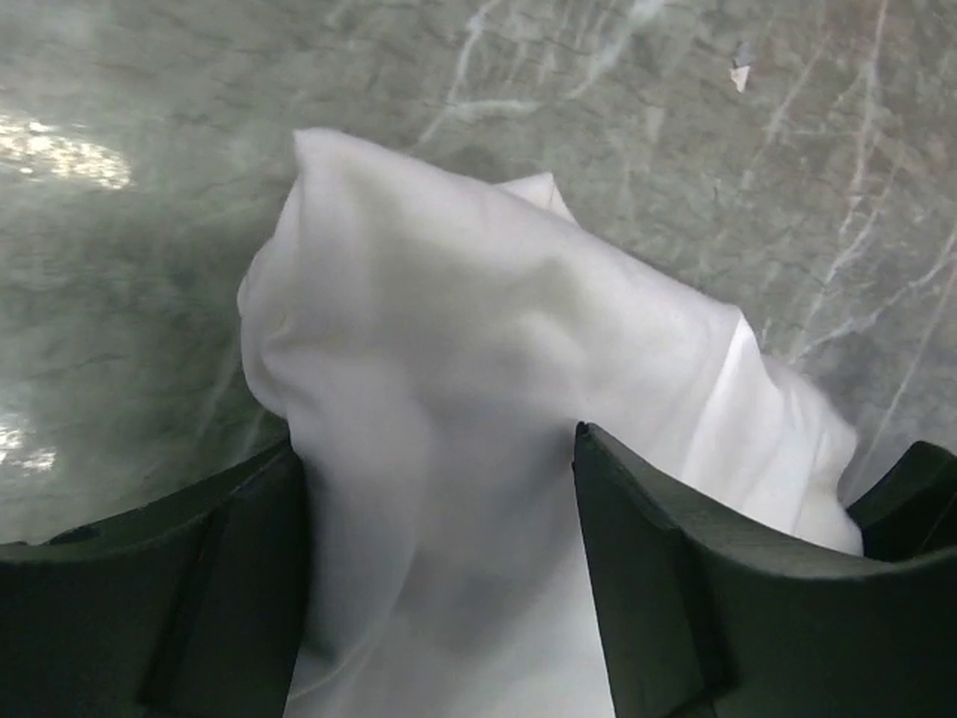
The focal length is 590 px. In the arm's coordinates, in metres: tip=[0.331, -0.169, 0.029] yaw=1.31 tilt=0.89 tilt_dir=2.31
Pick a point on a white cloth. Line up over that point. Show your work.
White cloth: at (437, 322)
Going straight down, the gripper lands at: (453, 432)
Offset right in the picture: about -0.004 m
Offset up in the picture: about 0.028 m
Picture right, in the arm's axes = (cos(yaw), sin(yaw)) = (cos(1.31), sin(1.31)) = (0.258, 0.966)
Picture up, in the arm's axes = (-sin(yaw), cos(yaw)) = (-0.966, 0.258)
Move = offset right * picture right + offset up * picture up = -0.004 * (0.258, 0.966) + 0.028 * (-0.966, 0.258) = (-0.028, 0.003) m
Target = tip + move = (0.331, -0.169) + (-0.028, 0.003) = (0.303, -0.166) m
Distance to move = sqrt((-0.028)^2 + 0.003^2) = 0.028 m
Already lined up (within 0.02 m)? 0.028 >= 0.02, so no
